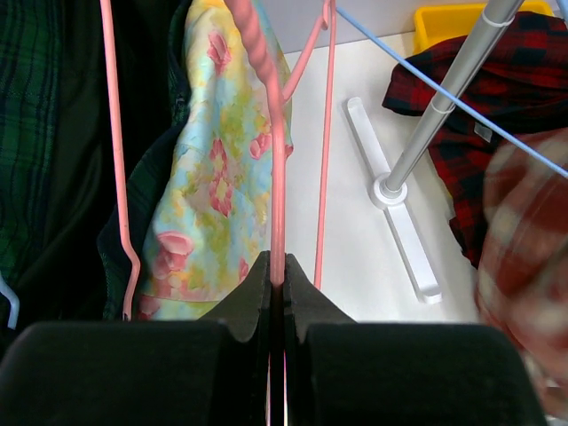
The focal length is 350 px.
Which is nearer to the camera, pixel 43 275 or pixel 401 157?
pixel 43 275

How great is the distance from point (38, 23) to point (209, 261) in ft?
0.652

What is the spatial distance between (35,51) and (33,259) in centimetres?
13.7

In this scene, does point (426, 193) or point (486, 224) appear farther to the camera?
point (426, 193)

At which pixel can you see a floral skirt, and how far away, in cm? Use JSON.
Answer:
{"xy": [213, 186], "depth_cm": 28.1}

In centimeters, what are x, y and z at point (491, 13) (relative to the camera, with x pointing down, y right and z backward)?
(-14.2, 14.5, -24.1)

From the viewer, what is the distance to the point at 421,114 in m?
0.559

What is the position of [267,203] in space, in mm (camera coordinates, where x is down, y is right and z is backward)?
(-14, -20, -389)

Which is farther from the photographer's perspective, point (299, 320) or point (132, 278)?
point (132, 278)

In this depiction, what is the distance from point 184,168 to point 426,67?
0.461m

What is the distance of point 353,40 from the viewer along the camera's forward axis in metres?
0.683

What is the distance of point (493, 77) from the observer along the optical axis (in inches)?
21.80

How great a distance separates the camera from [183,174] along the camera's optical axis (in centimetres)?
25.0

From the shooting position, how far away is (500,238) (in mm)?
441

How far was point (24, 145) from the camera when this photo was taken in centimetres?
22.0

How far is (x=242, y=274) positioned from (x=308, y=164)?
1.064ft

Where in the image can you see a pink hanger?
(277, 177)

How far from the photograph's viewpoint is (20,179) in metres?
0.218

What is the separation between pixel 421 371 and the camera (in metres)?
0.031
